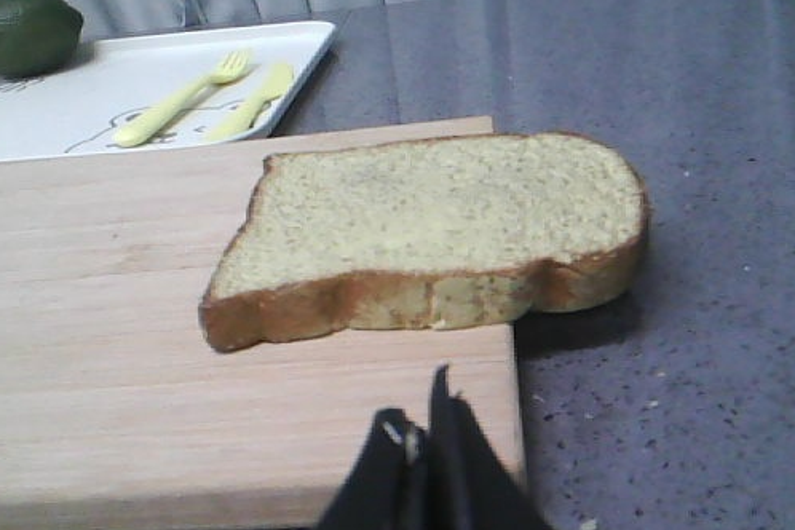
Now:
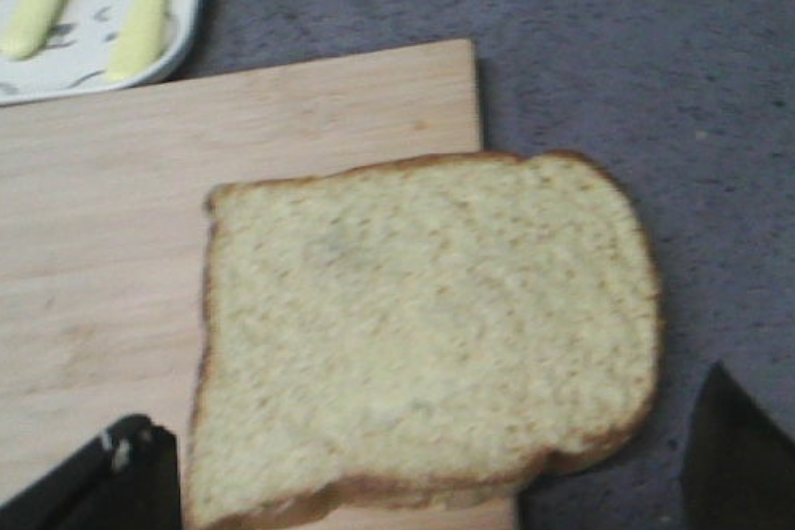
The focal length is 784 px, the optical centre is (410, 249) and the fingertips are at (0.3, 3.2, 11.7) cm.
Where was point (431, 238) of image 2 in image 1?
[448, 168]
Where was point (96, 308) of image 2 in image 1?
[154, 237]
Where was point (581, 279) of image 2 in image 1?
[575, 185]
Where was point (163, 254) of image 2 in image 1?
[219, 212]
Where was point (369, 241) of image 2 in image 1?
[396, 172]
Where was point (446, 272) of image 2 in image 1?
[459, 182]
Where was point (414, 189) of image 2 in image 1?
[436, 149]
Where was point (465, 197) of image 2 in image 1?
[479, 152]
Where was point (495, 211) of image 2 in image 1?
[503, 157]
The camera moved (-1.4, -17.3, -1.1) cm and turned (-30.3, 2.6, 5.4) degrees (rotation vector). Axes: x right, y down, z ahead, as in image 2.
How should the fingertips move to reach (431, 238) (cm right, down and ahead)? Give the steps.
In image 1: (448, 168)
Lens distortion: small
Corrected for the turn = (448, 168) rotated by (30.3, -2.6, -5.4) degrees = (384, -326)
Parallax in y = -326 - 238 = -564 px
Pixels from centre = -326 - 249 = -575 px
Depth = (focal length · move down - pixels from centre · move ahead) / parallax = (784 · (-17.3) - (-575) · (-1.1)) / (-564) = (-13563.2 - 632.5) / (-564) = -14195.7 / (-564) = 25.2 cm
Right of the camera = (x - centre x) · depth / focal length = (431 - 410) · 25.2 / 784 = 0.7 cm
Down from the camera = (y - centre y) · depth / focal length = (238 - 249) · 25.2 / 784 = -0.4 cm
Offset = (right, down, depth) - fingertips = (0.7, -0.4, 25.2) - (0.3, 3.2, 11.7) = (0.4, -3.6, 13.5) cm
Between the fingers? no
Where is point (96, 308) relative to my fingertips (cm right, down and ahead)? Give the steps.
In image 1: (154, 237)
Lens distortion: small
Corrected for the turn = (154, 237) rotated by (30.3, -2.6, -5.4) degrees = (46, -196)
Parallax in y = -196 - 308 = -504 px
Pixels from centre = -196 - 249 = -445 px
Depth = (focal length · move down - pixels from centre · move ahead) / parallax = (784 · (-17.3) - (-445) · (-1.1)) / (-504) = (-13563.2 - 489.5) / (-504) = -14052.7 / (-504) = 27.9 cm
Right of the camera = (x - centre x) · depth / focal length = (96 - 410) · 27.9 / 784 = -11.2 cm
Down from the camera = (y - centre y) · depth / focal length = (308 - 249) · 27.9 / 784 = 2.1 cm
Offset = (right, down, depth) - fingertips = (-11.2, 2.1, 27.9) - (0.3, 3.2, 11.7) = (-11.5, -1.1, 16.2) cm
Between the fingers? no
